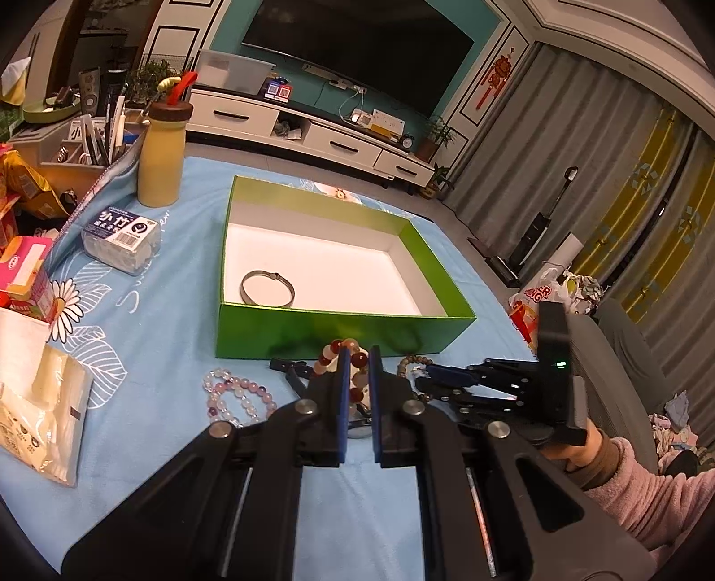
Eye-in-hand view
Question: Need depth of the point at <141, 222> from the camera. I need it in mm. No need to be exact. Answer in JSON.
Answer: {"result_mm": 220}

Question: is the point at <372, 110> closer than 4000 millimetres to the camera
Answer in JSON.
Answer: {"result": true}

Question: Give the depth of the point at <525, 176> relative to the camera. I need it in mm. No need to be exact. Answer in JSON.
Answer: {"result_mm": 2029}

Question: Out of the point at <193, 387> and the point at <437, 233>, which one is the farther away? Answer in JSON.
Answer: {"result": "point at <437, 233>"}

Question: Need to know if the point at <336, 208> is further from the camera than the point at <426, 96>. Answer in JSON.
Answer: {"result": false}

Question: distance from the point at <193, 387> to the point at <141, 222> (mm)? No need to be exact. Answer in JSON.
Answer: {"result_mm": 183}

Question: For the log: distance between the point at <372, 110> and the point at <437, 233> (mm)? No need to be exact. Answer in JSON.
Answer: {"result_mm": 1795}

